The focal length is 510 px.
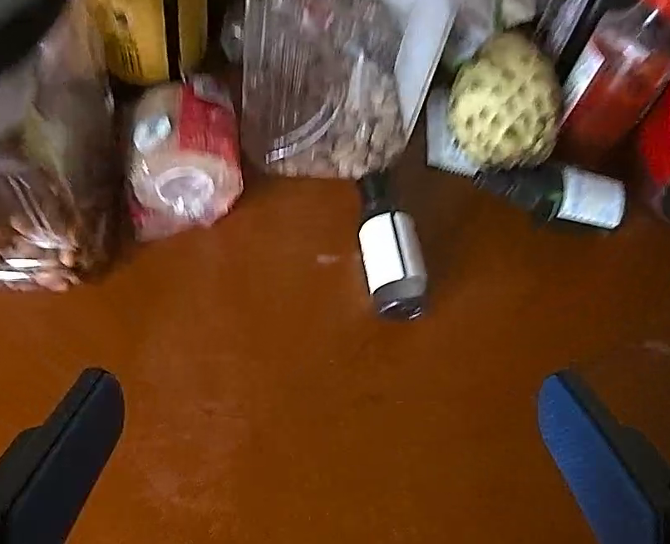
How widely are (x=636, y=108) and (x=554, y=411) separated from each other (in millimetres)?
276

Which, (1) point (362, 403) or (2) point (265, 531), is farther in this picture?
(1) point (362, 403)

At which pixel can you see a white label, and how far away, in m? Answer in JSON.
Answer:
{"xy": [391, 255], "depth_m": 0.235}

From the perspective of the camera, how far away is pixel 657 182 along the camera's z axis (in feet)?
0.982

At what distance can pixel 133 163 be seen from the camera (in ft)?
0.708

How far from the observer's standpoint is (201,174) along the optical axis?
0.217 meters

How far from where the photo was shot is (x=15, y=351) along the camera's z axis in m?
0.200

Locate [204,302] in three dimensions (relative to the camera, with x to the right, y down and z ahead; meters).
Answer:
(-0.059, 0.014, 0.227)

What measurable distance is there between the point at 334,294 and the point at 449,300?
0.057 meters

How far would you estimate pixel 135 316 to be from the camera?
0.218 meters

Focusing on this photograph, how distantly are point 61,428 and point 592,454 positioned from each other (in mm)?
99

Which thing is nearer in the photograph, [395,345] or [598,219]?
[395,345]

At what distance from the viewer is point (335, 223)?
25.5cm

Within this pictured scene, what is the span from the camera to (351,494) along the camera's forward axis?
199 mm

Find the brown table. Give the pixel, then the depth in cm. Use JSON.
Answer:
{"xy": [331, 486], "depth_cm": 19.9}

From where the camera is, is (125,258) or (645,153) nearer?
(125,258)

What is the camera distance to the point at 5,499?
63 mm

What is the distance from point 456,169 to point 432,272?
72 millimetres

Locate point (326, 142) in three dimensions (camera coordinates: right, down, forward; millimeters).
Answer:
(-4, -63, 244)
